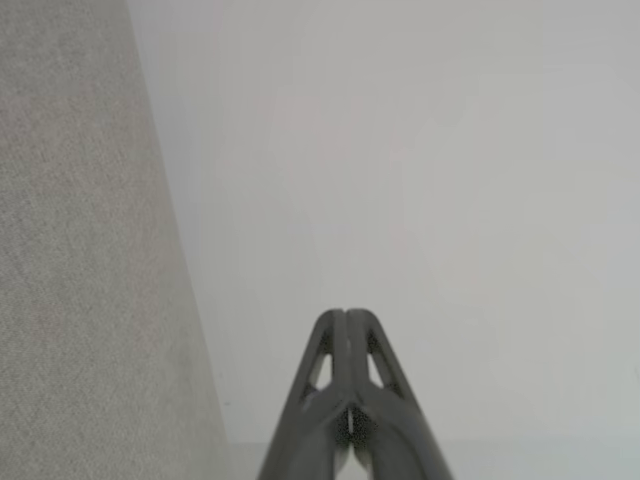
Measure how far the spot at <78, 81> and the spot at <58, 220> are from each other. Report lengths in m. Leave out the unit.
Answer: 0.081
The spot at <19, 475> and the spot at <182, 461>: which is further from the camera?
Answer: spot at <182, 461>
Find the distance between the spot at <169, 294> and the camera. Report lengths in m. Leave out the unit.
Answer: 0.391
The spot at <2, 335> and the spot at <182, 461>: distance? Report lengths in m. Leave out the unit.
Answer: 0.237
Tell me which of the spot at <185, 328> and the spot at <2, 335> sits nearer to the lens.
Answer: spot at <2, 335>
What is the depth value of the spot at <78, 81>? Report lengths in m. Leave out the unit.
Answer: 0.274
